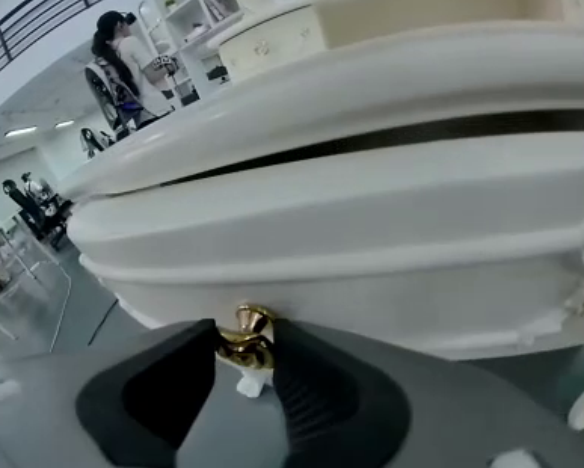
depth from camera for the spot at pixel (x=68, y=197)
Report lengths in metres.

I'd say 0.185 metres.

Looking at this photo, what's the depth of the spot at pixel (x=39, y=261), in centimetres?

192.6 centimetres.

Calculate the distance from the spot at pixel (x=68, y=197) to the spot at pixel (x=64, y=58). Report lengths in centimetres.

Roughly 413.3 centimetres.

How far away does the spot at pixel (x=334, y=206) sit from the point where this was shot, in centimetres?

It's roughly 9.0 centimetres from the lens.

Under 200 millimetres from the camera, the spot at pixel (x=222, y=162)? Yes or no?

Yes

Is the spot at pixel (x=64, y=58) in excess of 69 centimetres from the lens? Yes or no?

Yes

